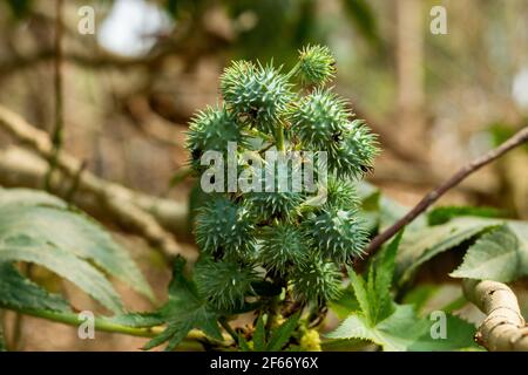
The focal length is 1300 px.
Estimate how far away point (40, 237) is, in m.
0.685
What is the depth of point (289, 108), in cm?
55.4
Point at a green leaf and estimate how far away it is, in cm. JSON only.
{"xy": [406, 332], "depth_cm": 59.9}
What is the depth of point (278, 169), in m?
0.539
